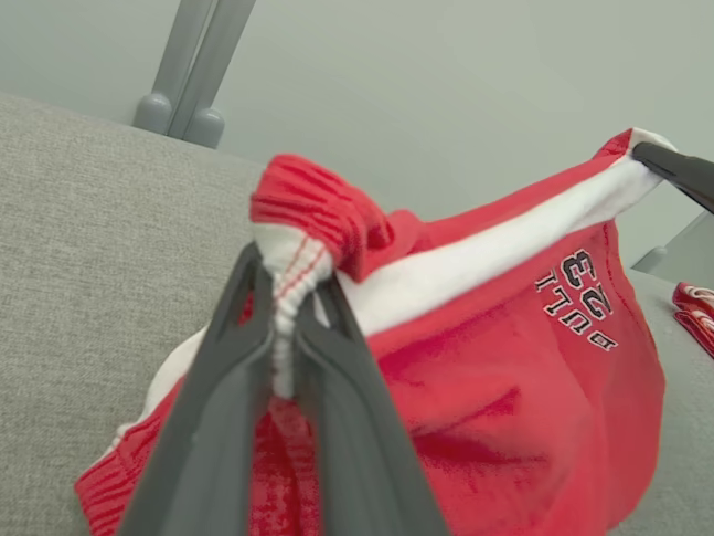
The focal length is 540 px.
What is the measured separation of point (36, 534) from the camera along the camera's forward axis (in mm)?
131

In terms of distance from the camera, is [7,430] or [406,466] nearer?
[406,466]

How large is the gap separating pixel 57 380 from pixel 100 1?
0.484 metres

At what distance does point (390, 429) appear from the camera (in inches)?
2.69

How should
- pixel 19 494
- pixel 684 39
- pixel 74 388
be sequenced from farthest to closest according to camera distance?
1. pixel 684 39
2. pixel 74 388
3. pixel 19 494

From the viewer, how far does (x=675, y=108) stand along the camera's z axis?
868 mm

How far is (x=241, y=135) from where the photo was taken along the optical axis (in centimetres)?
66.5

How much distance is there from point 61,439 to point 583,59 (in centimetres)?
78.1

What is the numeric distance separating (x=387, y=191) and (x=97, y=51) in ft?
1.442

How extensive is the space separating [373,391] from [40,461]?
121mm

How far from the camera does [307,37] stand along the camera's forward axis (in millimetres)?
598

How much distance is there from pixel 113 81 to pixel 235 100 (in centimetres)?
14.4

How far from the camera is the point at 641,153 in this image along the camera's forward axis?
11.50 inches

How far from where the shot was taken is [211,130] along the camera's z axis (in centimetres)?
64.3

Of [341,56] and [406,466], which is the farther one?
[341,56]

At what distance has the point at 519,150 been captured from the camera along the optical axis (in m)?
0.830

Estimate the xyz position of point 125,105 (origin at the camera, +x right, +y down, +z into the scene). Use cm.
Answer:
(-26.8, -19.0, 58.4)

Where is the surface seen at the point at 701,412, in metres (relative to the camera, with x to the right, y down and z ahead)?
(0.218, 0.092, 0.384)

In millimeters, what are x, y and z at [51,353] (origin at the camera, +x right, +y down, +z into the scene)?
(-100, 29, 165)

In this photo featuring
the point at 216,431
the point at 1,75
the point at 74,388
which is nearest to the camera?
the point at 216,431

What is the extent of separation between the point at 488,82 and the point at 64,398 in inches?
26.89

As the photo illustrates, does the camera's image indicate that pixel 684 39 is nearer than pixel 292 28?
No

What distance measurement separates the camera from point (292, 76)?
2.057 ft
